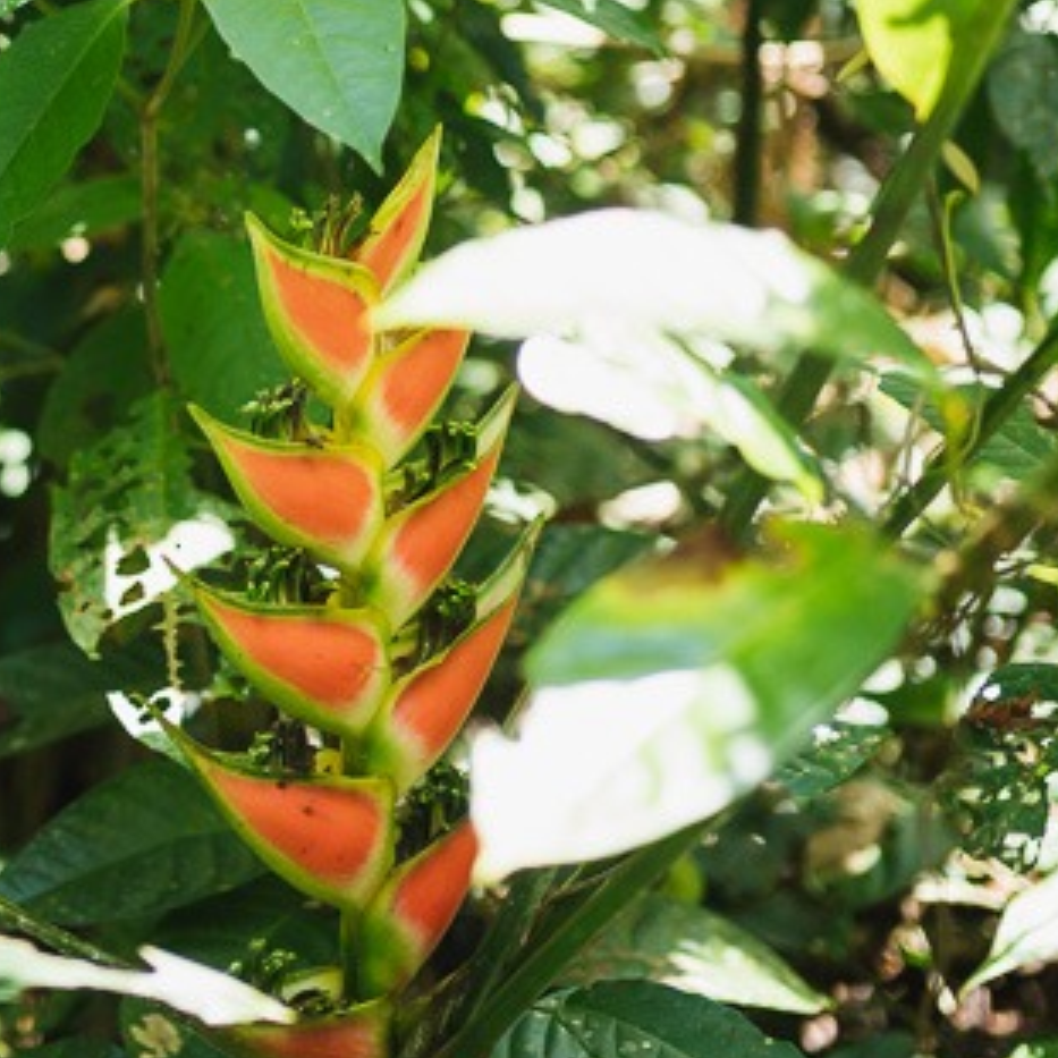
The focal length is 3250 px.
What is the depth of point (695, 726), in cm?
93.4
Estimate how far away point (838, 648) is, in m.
0.94
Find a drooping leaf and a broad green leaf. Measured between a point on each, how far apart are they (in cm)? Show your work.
Drooping leaf: pixel (685, 692), depth ~ 94.3 cm
Broad green leaf: pixel (651, 287), depth ~ 97.6 cm
Gap in the image plane ~ 12.0 cm
Depth gap = 97.6 - 94.3 = 3.3 cm
Distance = sqrt(gap in the image plane**2 + depth gap**2) = sqrt(12.0**2 + 3.3**2) = 12.4 cm
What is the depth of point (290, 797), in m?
1.29
